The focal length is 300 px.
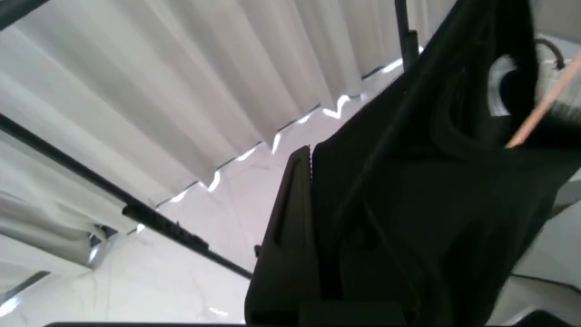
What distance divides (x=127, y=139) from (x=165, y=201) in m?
0.49

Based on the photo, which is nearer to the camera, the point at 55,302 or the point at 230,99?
the point at 230,99

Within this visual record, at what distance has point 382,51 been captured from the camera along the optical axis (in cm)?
156.8

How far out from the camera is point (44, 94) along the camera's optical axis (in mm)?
1096

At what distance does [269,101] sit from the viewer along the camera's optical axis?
1503 mm

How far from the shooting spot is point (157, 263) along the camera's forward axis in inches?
58.95

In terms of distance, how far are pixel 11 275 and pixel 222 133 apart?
142.2cm

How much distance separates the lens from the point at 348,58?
1.43 m

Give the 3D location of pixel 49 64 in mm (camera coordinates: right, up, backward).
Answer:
(-865, 366, -1037)

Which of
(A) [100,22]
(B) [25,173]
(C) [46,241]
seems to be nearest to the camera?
(A) [100,22]

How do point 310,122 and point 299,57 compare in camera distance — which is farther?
point 310,122

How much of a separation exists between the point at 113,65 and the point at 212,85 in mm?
396

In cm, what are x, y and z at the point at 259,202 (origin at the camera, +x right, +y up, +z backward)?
(-15.5, -18.0, -148.5)

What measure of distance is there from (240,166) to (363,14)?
0.99m

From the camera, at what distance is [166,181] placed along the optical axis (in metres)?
1.61

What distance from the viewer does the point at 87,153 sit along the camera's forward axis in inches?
51.87

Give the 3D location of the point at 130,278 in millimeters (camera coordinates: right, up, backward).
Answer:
(-828, -579, -1509)

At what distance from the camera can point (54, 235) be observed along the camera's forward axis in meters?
1.51

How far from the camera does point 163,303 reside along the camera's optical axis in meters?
1.35

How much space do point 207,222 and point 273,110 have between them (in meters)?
0.69

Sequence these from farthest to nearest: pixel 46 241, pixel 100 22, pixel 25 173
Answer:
1. pixel 46 241
2. pixel 25 173
3. pixel 100 22

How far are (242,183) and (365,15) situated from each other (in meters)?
1.03

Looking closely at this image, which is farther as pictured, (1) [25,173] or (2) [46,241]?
(2) [46,241]
